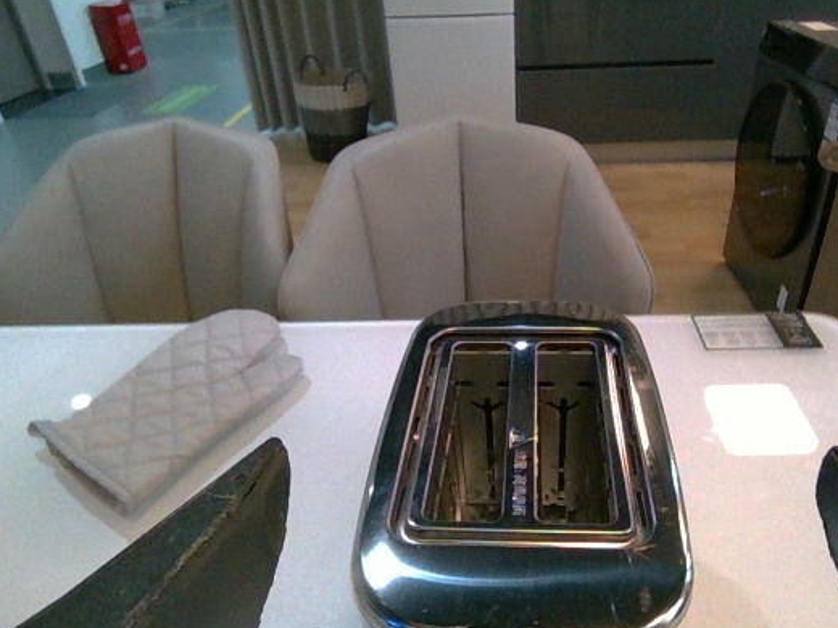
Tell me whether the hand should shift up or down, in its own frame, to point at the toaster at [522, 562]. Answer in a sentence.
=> Move the gripper down.
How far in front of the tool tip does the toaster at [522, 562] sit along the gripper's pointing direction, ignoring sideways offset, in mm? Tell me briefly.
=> Close to 106 mm.
